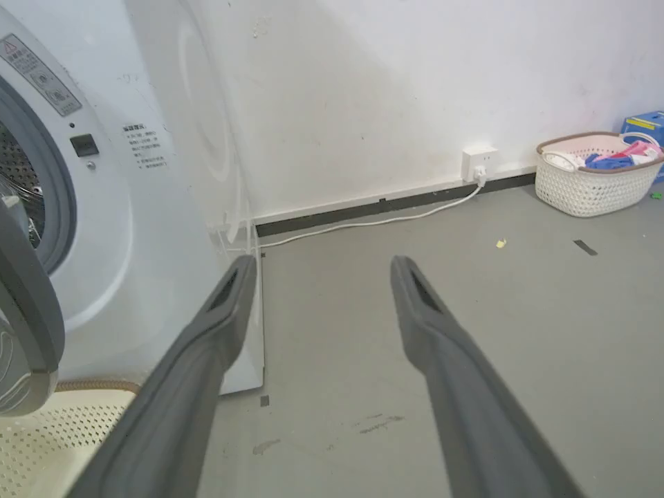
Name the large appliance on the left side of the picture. A front-loading washing machine
Between point (x=93, y=96) and the washing machine at (x=151, y=207), which is nearer the lens? point (x=93, y=96)
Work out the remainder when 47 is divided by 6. 5
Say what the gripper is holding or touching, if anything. Nothing
Judge whether point (x=187, y=196) lies more than 15 centimeters away from the camera. yes
Measure the washing machine at (x=151, y=207) to point (x=265, y=185), straight line. (in centimetres) Round it. approx. 59 centimeters
What's nearer the camera in this picture, point (x=474, y=251) or point (x=194, y=77)? point (x=194, y=77)
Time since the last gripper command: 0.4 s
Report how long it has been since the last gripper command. It has been 0.4 s since the last gripper command.
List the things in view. Washing machine, two baskets, clothes, wall socket, plug, white cord, blue box, gripper fingers
